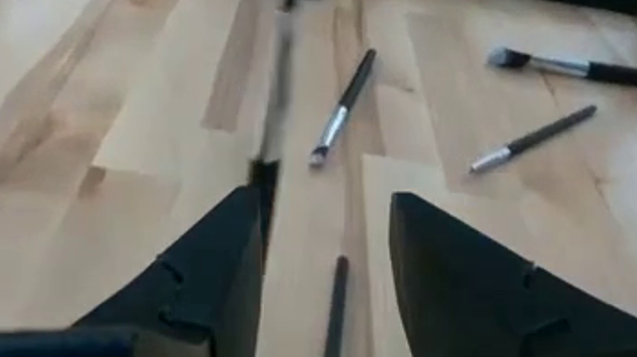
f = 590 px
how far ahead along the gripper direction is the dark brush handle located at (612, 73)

31.6 cm

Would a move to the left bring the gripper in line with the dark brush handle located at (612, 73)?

no

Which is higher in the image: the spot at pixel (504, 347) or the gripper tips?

the gripper tips

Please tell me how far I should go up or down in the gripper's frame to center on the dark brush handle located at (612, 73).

down: 6.4 cm

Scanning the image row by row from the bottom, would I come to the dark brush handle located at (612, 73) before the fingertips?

no

